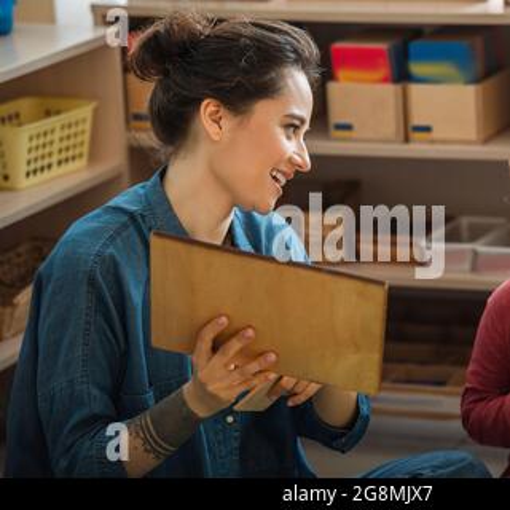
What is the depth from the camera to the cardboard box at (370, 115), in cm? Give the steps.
Edge pixels: (327, 111), (405, 111)
True size parallel to the image plane ~ 16.3 cm
Size in pixels = 405 - 327 = 78 px
Focal length ~ 2220 px
Depth = focal length * true size / size in pixels = 2220 * 16.3 / 78 = 463.9 cm
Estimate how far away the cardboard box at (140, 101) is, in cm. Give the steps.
Edge pixels: (133, 73), (130, 127)
True size parallel to the image plane ~ 11.6 cm
Size in pixels = sqrt((133 - 130)**2 + (127 - 73)**2) = 54 px
Depth = focal length * true size / size in pixels = 2220 * 11.6 / 54 = 476.9 cm
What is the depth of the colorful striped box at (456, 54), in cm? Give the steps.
Edge pixels: (407, 58), (496, 59)
True size parallel to the image plane ~ 18.1 cm
Size in pixels = sqrt((496 - 407)**2 + (59 - 58)**2) = 89 px
Depth = focal length * true size / size in pixels = 2220 * 18.1 / 89 = 451.5 cm
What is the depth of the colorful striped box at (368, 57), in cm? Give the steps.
Edge pixels: (329, 56), (406, 56)
True size parallel to the image plane ~ 15.8 cm
Size in pixels = 406 - 329 = 77 px
Depth = focal length * true size / size in pixels = 2220 * 15.8 / 77 = 455.5 cm
